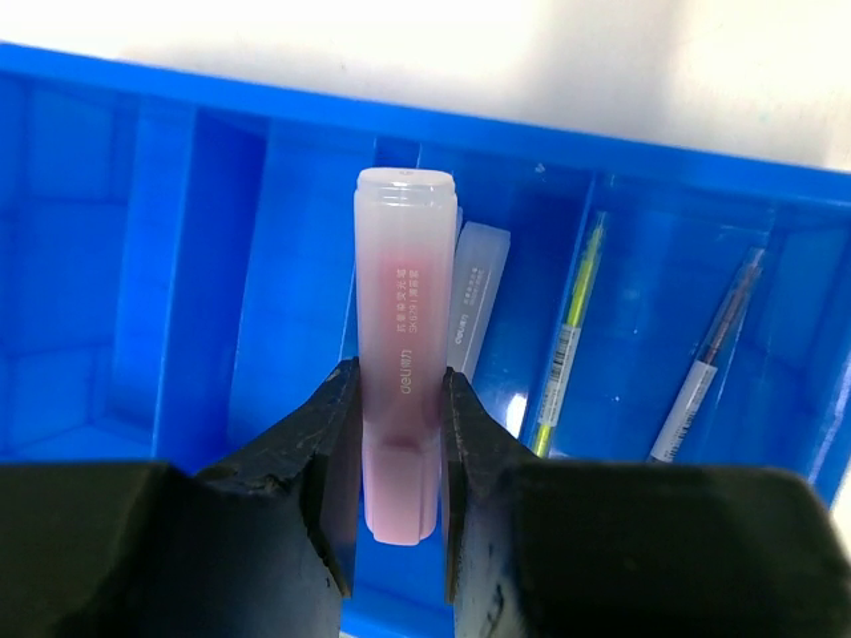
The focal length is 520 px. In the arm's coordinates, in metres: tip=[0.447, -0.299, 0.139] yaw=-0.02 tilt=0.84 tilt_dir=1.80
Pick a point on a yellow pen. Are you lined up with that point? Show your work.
Yellow pen: pixel (572, 332)
Where the gripper would land if lowered vertically: (404, 382)
Gap right in the picture ≈ 0.047 m
Gap up in the picture ≈ 0.006 m
Picture right, in the arm's axes = (cos(yaw), sin(yaw)) = (cos(-0.02), sin(-0.02)) = (1.000, -0.020)
Picture up, in the arm's axes = (-sin(yaw), cos(yaw)) = (0.020, 1.000)
Move = gap right * picture right + gap up * picture up = 0.047 * (1.000, -0.020) + 0.006 * (0.020, 1.000) = (0.047, 0.005) m
New position = tip + move = (0.447, -0.299) + (0.047, 0.005) = (0.494, -0.294) m
Distance to move = sqrt(0.047^2 + 0.005^2) = 0.047 m
Lined up (within 0.02 m)? 0.047 >= 0.02, so no
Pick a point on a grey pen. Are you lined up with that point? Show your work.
Grey pen: pixel (712, 351)
Where the gripper would land if lowered vertically: (404, 382)
Gap right in the picture ≈ 0.107 m
Gap up in the picture ≈ -0.001 m
Picture right, in the arm's axes = (cos(yaw), sin(yaw)) = (cos(-0.02), sin(-0.02)) = (1.000, -0.020)
Picture up, in the arm's axes = (-sin(yaw), cos(yaw)) = (0.020, 1.000)
Move = gap right * picture right + gap up * picture up = 0.107 * (1.000, -0.020) + (-0.001) * (0.020, 1.000) = (0.107, -0.003) m
New position = tip + move = (0.447, -0.299) + (0.107, -0.003) = (0.554, -0.302) m
Distance to move = sqrt(0.107^2 + (-0.003)^2) = 0.107 m
Lined up (within 0.02 m)? 0.107 >= 0.02, so no
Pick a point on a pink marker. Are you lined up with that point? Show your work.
Pink marker: pixel (396, 332)
Where the gripper would land if lowered vertically: (404, 382)
Gap right in the picture ≈ 0.004 m
Gap up in the picture ≈ 0.016 m
Picture right, in the arm's axes = (cos(yaw), sin(yaw)) = (cos(-0.02), sin(-0.02)) = (1.000, -0.020)
Picture up, in the arm's axes = (-sin(yaw), cos(yaw)) = (0.020, 1.000)
Move = gap right * picture right + gap up * picture up = 0.004 * (1.000, -0.020) + 0.016 * (0.020, 1.000) = (0.004, 0.016) m
New position = tip + move = (0.447, -0.299) + (0.004, 0.016) = (0.451, -0.283) m
Distance to move = sqrt(0.004^2 + 0.016^2) = 0.016 m
Lined up (within 0.02 m)? 0.016 < 0.02, so yes
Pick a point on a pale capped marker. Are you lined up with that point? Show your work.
Pale capped marker: pixel (472, 299)
Where the gripper would land if lowered vertically: (404, 382)
Gap right in the picture ≈ 0.003 m
Gap up in the picture ≈ 0.021 m
Picture right, in the arm's axes = (cos(yaw), sin(yaw)) = (cos(-0.02), sin(-0.02)) = (1.000, -0.020)
Picture up, in the arm's axes = (-sin(yaw), cos(yaw)) = (0.020, 1.000)
Move = gap right * picture right + gap up * picture up = 0.003 * (1.000, -0.020) + 0.021 * (0.020, 1.000) = (0.003, 0.021) m
New position = tip + move = (0.447, -0.299) + (0.003, 0.021) = (0.450, -0.278) m
Distance to move = sqrt(0.003^2 + 0.021^2) = 0.021 m
Lined up (within 0.02 m)? 0.021 >= 0.02, so no
